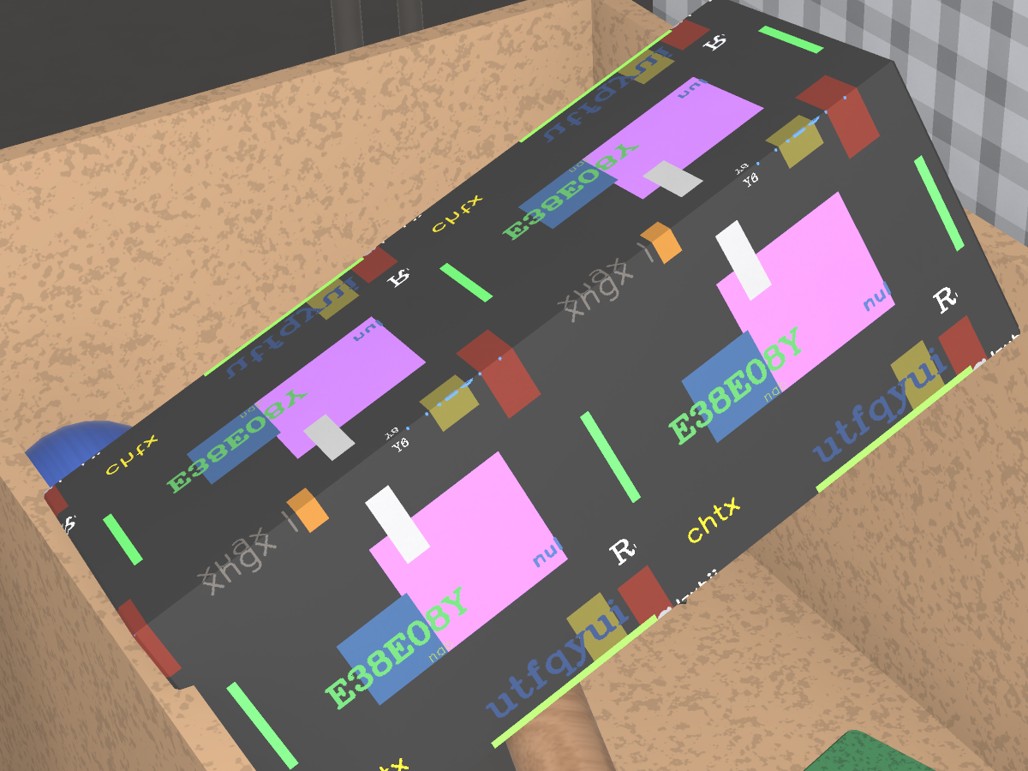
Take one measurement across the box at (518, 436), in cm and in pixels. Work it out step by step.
Physical span ≈ 19.7 cm
Endpoints: (177, 689), (927, 134)
Span in the image = √((927 − 177)² + (689 − 134)²) = 933 px
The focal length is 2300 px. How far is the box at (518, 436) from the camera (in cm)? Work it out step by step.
Depth = focal length × physical span ÷ span in the image = 2300 × 19.7 ÷ 933 = 48.6 cm
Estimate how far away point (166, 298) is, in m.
0.71
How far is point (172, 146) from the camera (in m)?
0.68
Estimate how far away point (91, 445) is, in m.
0.66
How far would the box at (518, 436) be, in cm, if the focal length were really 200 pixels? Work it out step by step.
Depth = focal length × physical span ÷ span in the image = 200 × 19.7 ÷ 933 = 4.2 cm
